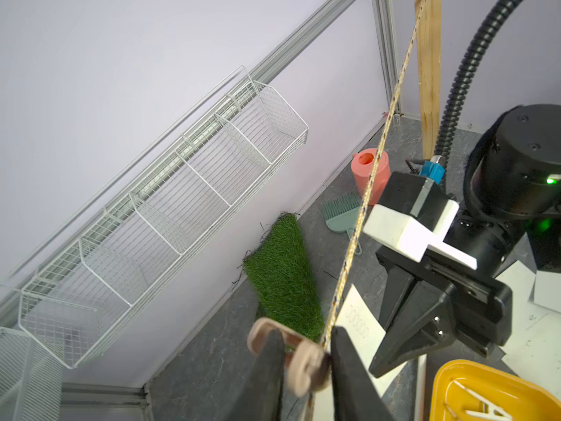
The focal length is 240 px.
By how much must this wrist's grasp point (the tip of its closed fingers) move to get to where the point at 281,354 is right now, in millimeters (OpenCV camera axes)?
(-9, -4, -14)

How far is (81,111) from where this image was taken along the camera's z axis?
412mm

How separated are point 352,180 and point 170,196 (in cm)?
51.1

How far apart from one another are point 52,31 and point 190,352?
2.272 ft

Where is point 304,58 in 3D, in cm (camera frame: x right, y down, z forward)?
(6.2, -35.3, 57.7)

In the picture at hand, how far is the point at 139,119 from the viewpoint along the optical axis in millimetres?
456

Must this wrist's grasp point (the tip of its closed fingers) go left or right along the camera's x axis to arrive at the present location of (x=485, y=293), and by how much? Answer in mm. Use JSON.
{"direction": "right", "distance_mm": 139}

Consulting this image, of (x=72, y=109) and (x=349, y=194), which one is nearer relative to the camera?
(x=72, y=109)

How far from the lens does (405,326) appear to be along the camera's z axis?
179 mm

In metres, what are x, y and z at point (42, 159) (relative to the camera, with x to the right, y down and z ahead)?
(-0.378, -0.077, 0.416)

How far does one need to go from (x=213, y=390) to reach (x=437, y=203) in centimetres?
66.7

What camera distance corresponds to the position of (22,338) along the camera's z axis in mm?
465

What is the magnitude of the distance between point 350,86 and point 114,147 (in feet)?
1.980

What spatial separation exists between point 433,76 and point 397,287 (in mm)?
294

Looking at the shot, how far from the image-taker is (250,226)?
70.2 centimetres

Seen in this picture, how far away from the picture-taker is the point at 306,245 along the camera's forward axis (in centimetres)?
69.1

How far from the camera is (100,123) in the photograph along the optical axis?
0.431 m

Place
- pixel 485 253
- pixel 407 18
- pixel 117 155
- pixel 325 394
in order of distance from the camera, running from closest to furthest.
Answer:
pixel 325 394
pixel 485 253
pixel 117 155
pixel 407 18

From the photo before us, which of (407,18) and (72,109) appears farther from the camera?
(407,18)

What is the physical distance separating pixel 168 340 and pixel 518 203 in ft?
2.697

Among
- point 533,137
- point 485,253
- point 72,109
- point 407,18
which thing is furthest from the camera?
point 407,18

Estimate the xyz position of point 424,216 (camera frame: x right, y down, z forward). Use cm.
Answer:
(9.0, 0.4, 14.0)

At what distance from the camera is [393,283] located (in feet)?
0.644

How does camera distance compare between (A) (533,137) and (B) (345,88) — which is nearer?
(A) (533,137)

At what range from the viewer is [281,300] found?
58.0cm

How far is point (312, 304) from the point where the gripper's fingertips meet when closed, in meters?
0.479

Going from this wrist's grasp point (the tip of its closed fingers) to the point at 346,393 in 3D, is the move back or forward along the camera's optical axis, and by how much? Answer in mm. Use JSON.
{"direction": "back", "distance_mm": 39}
